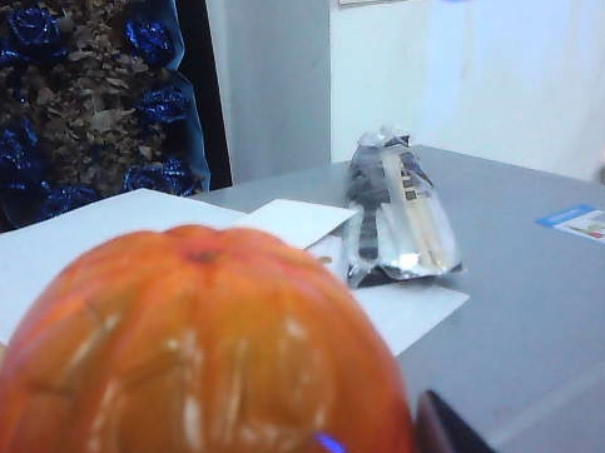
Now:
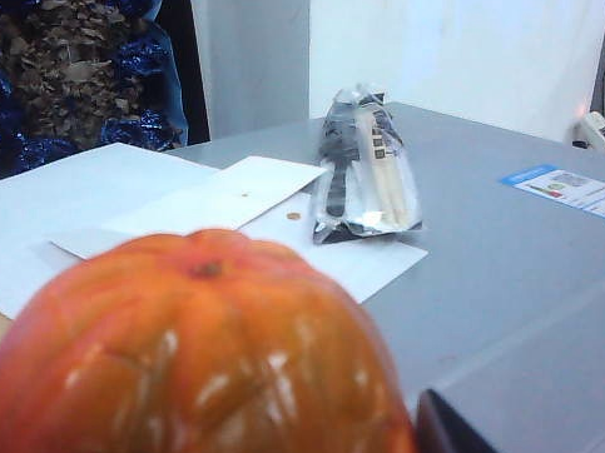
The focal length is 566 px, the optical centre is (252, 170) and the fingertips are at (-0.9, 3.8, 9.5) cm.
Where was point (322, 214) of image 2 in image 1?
[355, 257]
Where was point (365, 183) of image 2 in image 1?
[397, 224]
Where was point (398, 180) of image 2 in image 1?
[432, 221]
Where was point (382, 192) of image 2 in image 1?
[416, 233]
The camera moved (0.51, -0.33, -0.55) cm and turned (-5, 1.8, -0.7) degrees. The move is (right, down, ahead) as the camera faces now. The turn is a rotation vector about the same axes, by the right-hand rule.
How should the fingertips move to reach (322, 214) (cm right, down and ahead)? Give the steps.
Same point in image 1: (355, 257)
Lens distortion: small
With the camera's turn undone = (355, 257) rotated by (5, -1.8, 0.7) degrees = (335, 208)
Shift in x = 335 - 322 = 13 px
Pixels from centre = 335 - 252 = 83 px
Depth = (focal length * move right - pixels from centre * move ahead) / shift = (566 * 0.51 - 83 * (-0.55)) / 13 = (288.66 - (-45.65)) / 13 = 334.31 / 13 = 25.7 cm
Right of the camera = (x - centre x) * depth / focal length = (322 - 252) * 25.7 / 566 = 3.2 cm
Down from the camera = (y - centre y) * depth / focal length = (214 - 170) * 25.7 / 566 = 2.0 cm
Offset = (right, down, depth) - fingertips = (3.2, 2.0, 25.7) - (-0.9, 3.8, 9.5) = (4.1, -1.8, 16.2) cm
Between the fingers? no
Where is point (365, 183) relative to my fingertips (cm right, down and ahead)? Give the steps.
Same point in image 1: (397, 224)
Lens distortion: small
With the camera's turn undone = (397, 224) rotated by (5, -1.8, 0.7) degrees = (377, 176)
Shift in x = 377 - 365 = 12 px
Pixels from centre = 377 - 252 = 125 px
Depth = (focal length * move right - pixels from centre * move ahead) / shift = (566 * 0.51 - 125 * (-0.55)) / 12 = (288.66 - (-68.75)) / 12 = 357.41 / 12 = 29.8 cm
Right of the camera = (x - centre x) * depth / focal length = (365 - 252) * 29.8 / 566 = 5.9 cm
Down from the camera = (y - centre y) * depth / focal length = (183 - 170) * 29.8 / 566 = 0.7 cm
Offset = (right, down, depth) - fingertips = (5.9, 0.7, 29.8) - (-0.9, 3.8, 9.5) = (6.8, -3.1, 20.3) cm
Between the fingers? no
